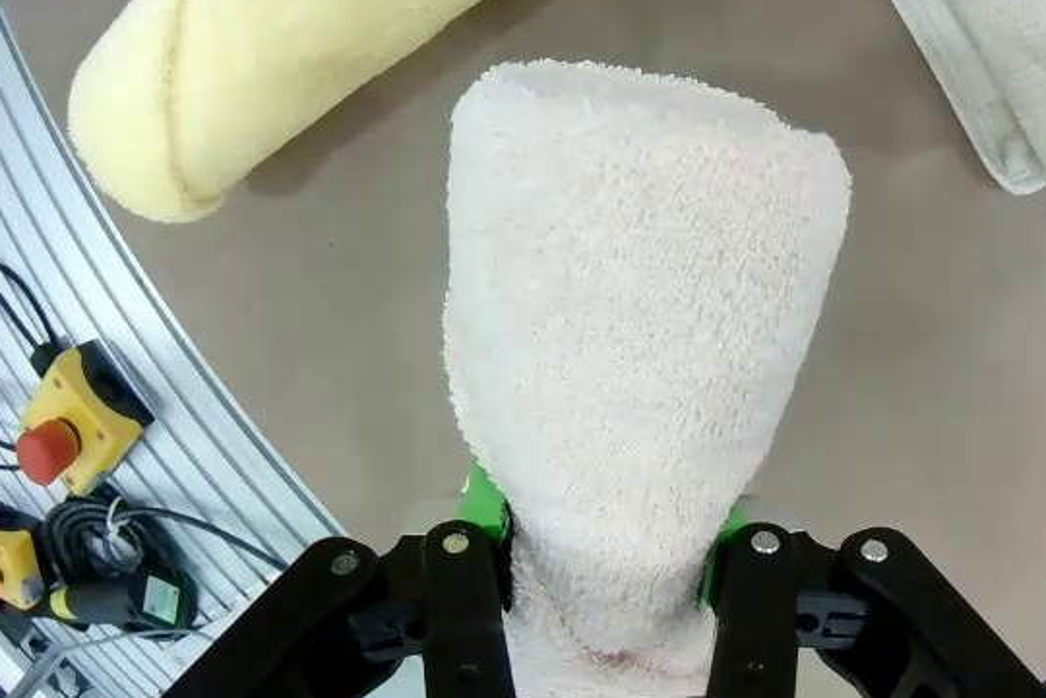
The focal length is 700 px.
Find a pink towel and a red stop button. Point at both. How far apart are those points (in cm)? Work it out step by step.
Pink towel: at (638, 367), depth ~ 9.8 cm
Red stop button: at (66, 388), depth ~ 37.2 cm
Difference across the image ~ 37.9 cm
Depth difference = 37.2 - 9.8 = 27.4 cm
Straight-line distance = sqrt(difference across the image**2 + depth difference**2) = sqrt(37.9**2 + 27.4**2) = 46.8 cm
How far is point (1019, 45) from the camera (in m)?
0.184
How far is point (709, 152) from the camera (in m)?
0.090
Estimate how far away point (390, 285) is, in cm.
26.6
